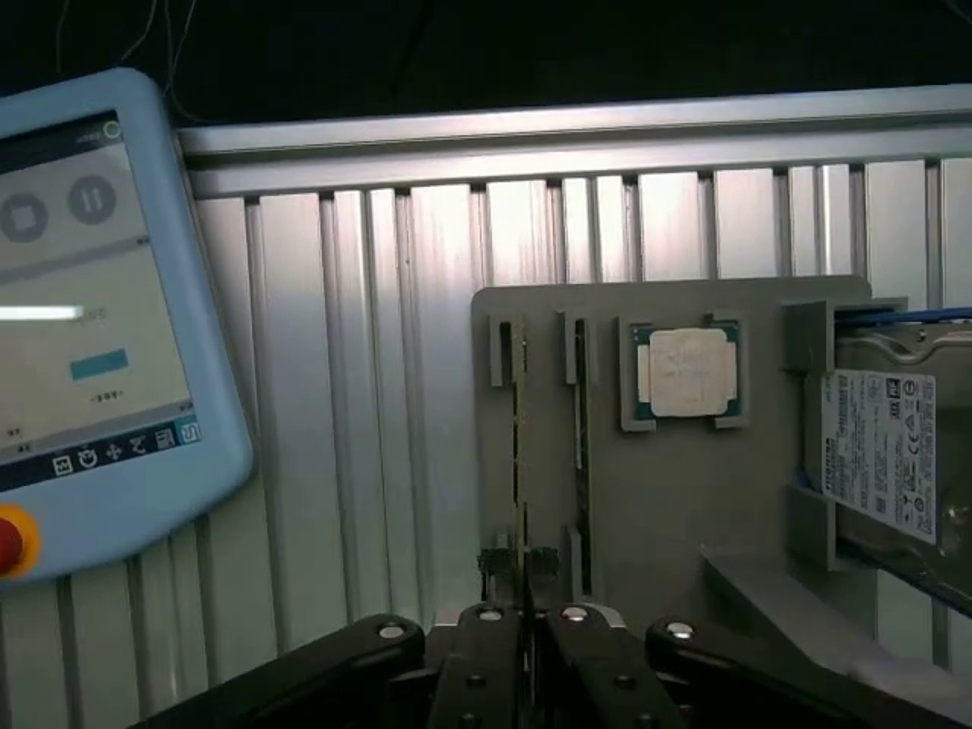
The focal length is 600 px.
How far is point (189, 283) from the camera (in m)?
0.283
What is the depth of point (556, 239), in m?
0.316
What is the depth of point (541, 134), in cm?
31.1
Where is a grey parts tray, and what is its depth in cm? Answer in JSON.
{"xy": [626, 489], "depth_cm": 31.0}
